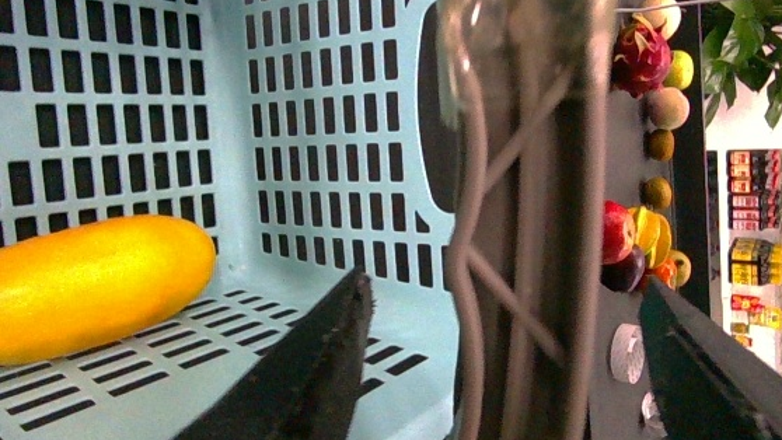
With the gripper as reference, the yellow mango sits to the left.
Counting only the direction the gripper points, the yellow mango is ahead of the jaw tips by 10.9 cm.
